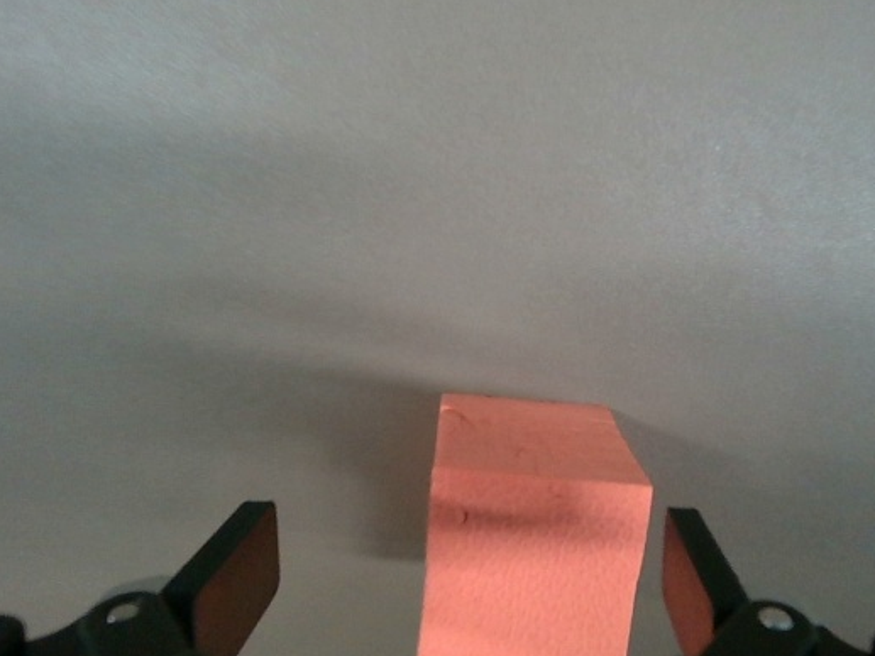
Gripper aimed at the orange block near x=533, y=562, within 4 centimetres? Yes.
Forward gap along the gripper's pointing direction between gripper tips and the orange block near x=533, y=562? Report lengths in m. Estimated 0.005 metres.
